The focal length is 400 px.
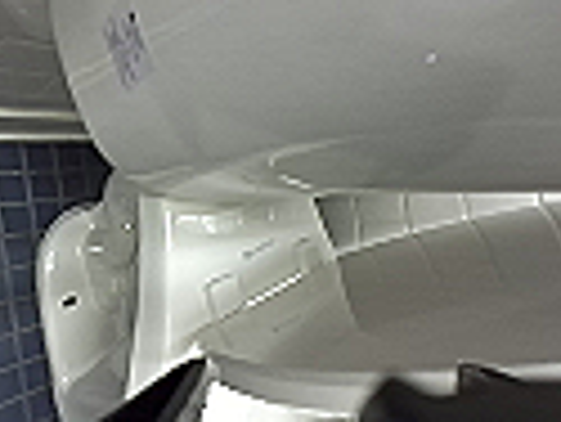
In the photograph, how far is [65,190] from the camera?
28.31 inches

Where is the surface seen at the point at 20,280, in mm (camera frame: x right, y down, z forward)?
(-435, 116, 642)

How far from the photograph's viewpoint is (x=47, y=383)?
63.2 cm

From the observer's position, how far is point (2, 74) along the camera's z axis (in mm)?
458

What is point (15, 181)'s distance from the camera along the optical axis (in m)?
0.658

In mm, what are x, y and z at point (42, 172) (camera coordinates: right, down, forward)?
(-425, -68, 693)

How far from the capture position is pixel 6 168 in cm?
64.9

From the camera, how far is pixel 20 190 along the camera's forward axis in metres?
0.661

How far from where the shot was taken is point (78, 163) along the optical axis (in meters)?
0.744

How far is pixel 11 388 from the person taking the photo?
60.9 cm

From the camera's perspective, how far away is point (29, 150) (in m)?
0.681

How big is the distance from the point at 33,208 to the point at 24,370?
0.271 meters

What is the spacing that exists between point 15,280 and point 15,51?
1.313 ft

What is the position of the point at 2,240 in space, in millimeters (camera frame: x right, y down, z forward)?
(-458, 48, 631)
